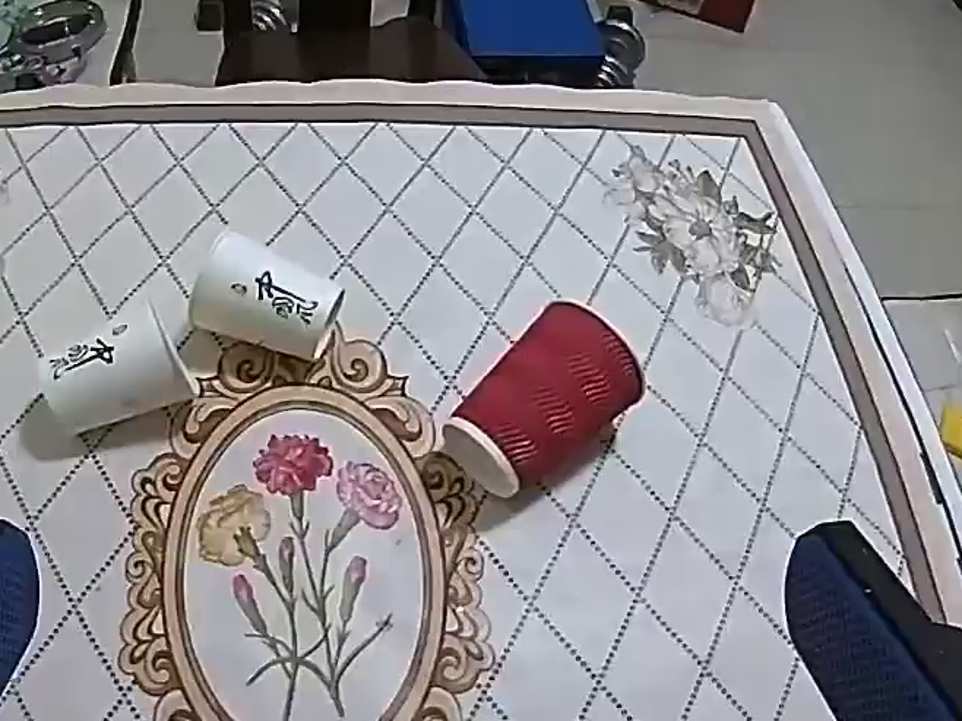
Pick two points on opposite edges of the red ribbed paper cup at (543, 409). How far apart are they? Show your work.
Physical size ≈ 13.0 cm
Edges: (475, 486), (615, 330)
Size in the image = √((615 − 475)² + (486 − 330)²) = 210 px
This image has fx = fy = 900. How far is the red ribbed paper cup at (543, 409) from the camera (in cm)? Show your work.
Distance = focal length × physical size ÷ size in the image = 900 × 13.0 ÷ 210 = 55.7 cm
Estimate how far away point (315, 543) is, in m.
0.536
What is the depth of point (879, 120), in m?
2.093
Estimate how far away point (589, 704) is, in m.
0.478
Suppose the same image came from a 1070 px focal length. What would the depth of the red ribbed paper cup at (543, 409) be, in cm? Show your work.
Distance = focal length × physical size ÷ size in the image = 1070 × 13.0 ÷ 210 = 66.2 cm
